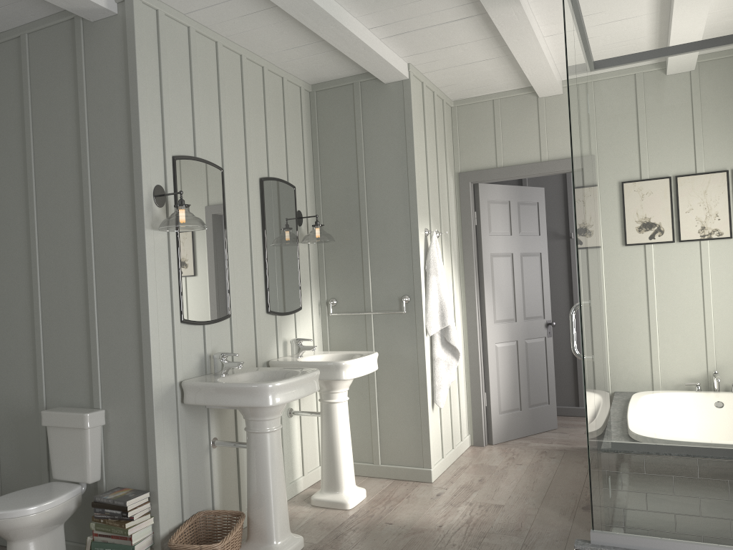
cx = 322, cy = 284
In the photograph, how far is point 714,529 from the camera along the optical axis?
1.87 meters

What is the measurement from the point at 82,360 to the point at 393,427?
2.11m

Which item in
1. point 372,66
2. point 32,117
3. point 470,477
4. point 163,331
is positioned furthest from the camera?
point 470,477

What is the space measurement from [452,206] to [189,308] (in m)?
2.59

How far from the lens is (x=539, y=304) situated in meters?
5.42

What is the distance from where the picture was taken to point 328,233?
4.51m

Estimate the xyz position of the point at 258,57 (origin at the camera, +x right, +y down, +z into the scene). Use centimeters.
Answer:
(-39, -141, 393)

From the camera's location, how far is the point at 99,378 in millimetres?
3123

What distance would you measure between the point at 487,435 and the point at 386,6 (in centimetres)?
335

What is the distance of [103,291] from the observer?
10.2 ft

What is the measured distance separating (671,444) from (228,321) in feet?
7.47

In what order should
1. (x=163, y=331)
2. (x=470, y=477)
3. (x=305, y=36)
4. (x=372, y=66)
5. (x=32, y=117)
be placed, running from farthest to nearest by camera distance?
(x=470, y=477) → (x=372, y=66) → (x=305, y=36) → (x=32, y=117) → (x=163, y=331)

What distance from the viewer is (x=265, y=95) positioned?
3987mm

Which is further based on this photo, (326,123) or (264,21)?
(326,123)

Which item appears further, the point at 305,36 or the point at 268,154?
the point at 268,154

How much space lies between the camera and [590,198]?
2011 millimetres

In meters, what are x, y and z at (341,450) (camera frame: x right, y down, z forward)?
(0.12, 1.00, 3.83)

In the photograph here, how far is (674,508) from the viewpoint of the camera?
1918mm

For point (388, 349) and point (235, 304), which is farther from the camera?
point (388, 349)

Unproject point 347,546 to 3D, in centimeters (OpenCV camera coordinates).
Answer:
(13, 133, 323)

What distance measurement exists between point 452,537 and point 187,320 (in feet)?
5.77

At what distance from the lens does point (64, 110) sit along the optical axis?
3208 mm

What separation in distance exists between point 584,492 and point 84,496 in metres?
2.88
